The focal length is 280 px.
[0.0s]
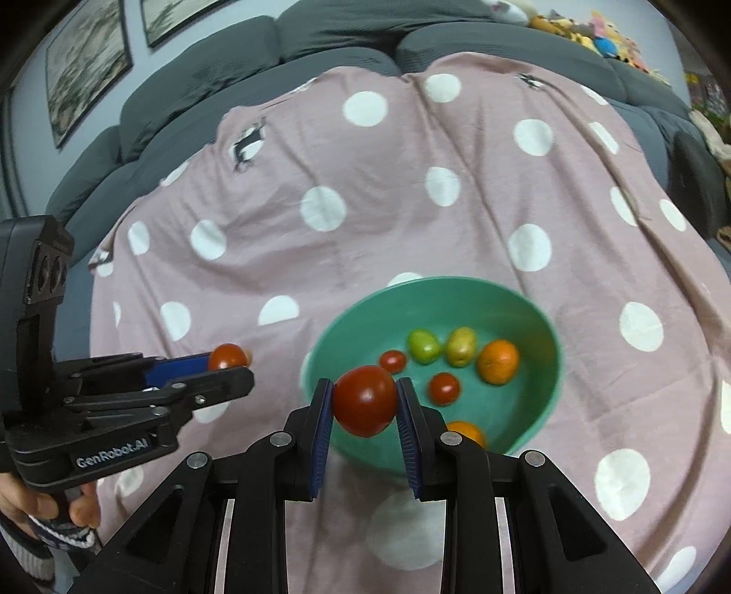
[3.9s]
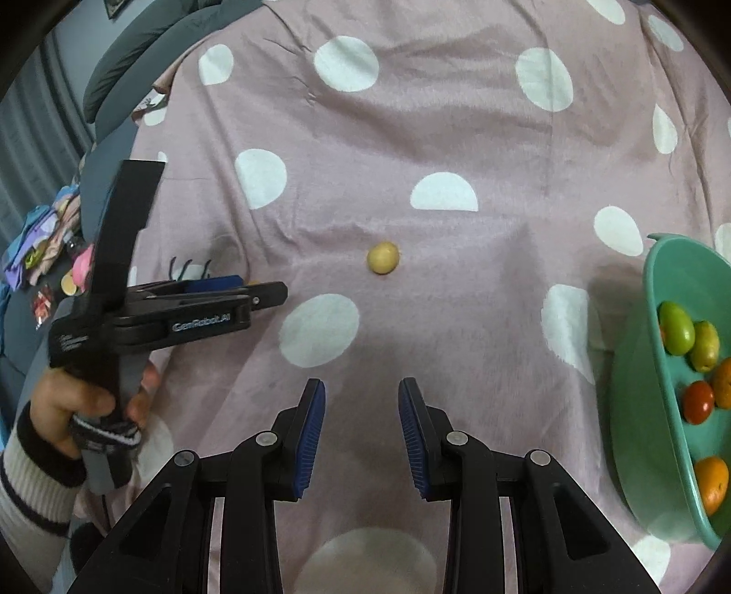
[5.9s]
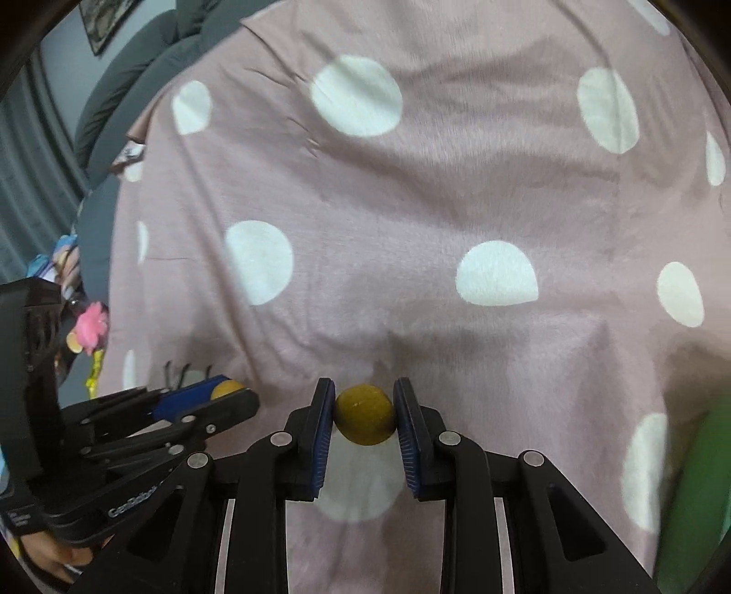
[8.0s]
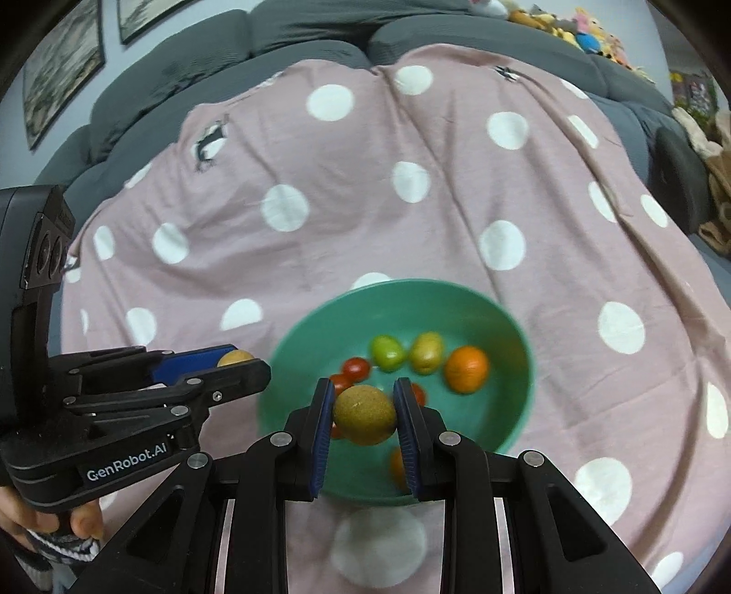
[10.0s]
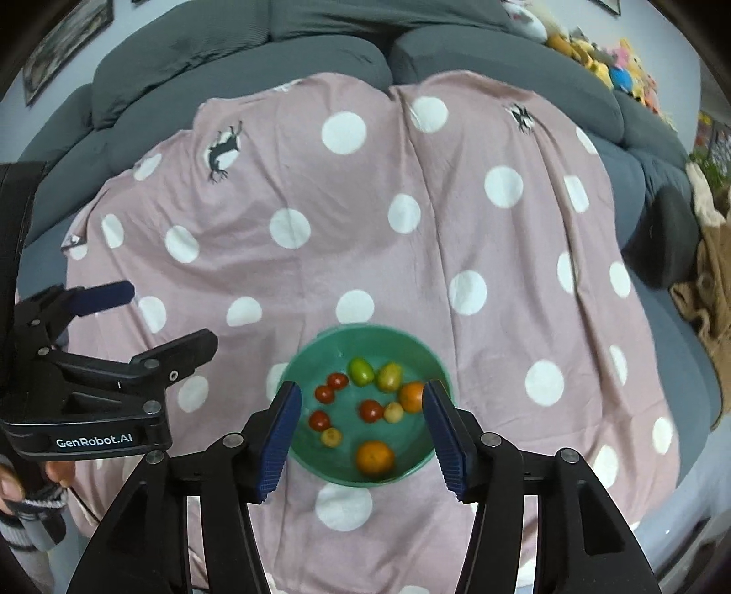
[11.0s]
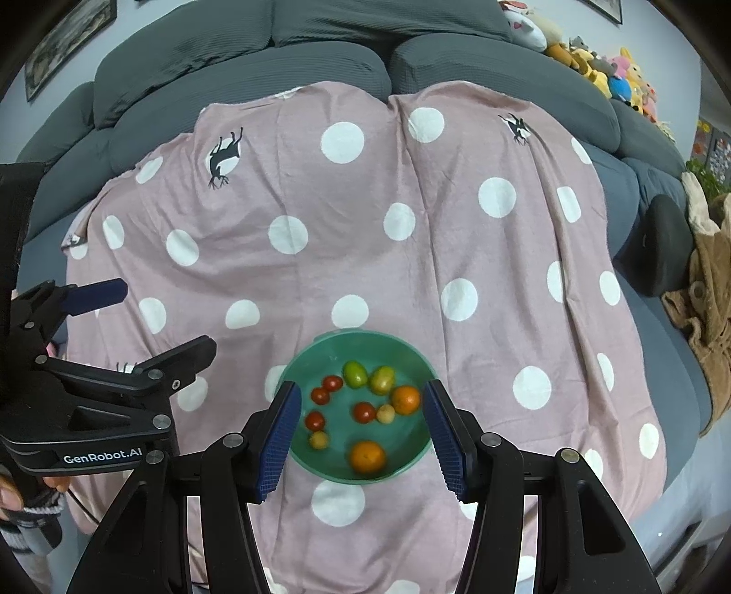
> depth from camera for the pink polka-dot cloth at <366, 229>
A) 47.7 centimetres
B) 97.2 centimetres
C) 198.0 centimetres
A
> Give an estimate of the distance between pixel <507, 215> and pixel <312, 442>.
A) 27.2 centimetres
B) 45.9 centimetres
B
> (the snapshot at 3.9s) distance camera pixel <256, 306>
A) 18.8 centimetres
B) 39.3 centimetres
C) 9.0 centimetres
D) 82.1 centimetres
A
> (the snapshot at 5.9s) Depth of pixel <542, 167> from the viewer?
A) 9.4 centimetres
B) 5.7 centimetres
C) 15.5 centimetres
C
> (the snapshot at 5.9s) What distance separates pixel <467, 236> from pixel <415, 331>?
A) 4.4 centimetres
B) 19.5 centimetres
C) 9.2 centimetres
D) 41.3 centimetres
C
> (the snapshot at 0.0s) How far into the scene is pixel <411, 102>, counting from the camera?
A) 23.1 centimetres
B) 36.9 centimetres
B
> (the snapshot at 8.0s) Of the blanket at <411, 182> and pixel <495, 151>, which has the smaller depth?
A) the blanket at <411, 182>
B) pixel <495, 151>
B
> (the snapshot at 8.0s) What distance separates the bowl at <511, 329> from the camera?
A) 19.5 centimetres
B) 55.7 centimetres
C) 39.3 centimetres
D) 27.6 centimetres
A
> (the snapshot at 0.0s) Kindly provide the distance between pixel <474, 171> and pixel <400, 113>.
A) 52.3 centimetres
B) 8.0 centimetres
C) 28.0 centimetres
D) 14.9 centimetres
D
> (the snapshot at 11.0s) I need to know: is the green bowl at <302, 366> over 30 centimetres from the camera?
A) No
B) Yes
B
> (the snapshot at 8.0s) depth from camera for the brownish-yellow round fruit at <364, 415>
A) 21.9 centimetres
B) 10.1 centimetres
B
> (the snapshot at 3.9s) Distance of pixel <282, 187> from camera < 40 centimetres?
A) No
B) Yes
B
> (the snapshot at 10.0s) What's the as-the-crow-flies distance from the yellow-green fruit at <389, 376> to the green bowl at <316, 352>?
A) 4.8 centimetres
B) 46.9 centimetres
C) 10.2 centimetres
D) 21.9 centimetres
C
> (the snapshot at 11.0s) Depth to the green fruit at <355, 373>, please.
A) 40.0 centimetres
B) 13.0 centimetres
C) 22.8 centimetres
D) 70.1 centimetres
A
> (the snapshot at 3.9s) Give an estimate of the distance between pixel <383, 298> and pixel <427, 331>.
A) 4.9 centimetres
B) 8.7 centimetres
A
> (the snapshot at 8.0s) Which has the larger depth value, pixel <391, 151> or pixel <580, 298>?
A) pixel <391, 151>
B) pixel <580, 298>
A
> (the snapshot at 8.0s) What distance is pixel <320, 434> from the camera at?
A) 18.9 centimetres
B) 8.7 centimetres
B
